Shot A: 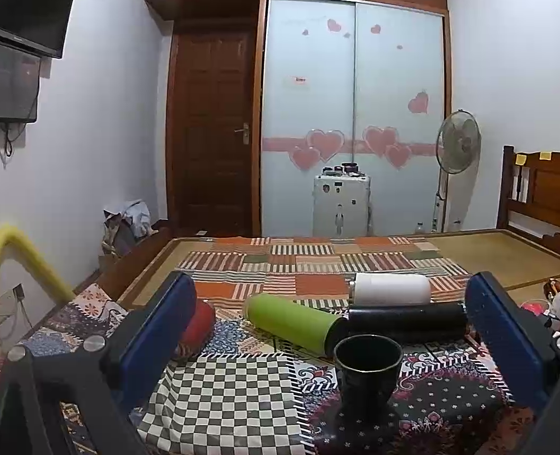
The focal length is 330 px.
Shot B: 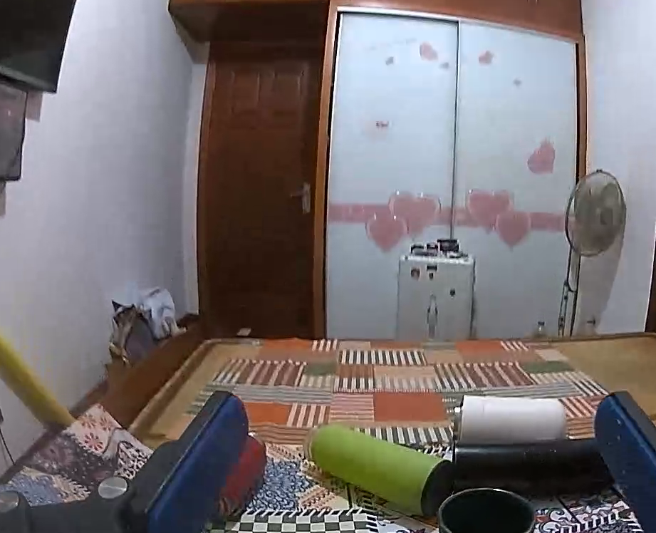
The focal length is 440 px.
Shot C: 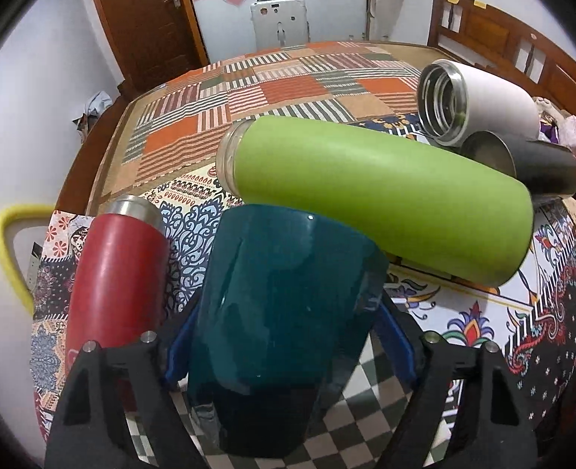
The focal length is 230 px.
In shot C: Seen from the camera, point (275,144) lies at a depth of 0.1m.
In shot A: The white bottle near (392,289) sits 0.5m from the camera.
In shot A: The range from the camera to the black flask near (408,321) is 0.4m.
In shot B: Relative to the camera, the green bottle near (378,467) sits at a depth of 0.4m.
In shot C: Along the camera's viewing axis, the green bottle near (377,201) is 0.1m out.
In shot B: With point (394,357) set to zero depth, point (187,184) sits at 1.5m.
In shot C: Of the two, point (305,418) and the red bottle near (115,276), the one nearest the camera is point (305,418).
